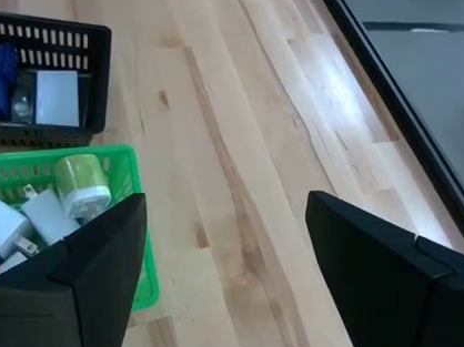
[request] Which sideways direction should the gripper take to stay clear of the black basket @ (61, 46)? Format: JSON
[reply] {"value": "right"}
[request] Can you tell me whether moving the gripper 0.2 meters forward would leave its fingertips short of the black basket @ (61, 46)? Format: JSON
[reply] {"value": true}
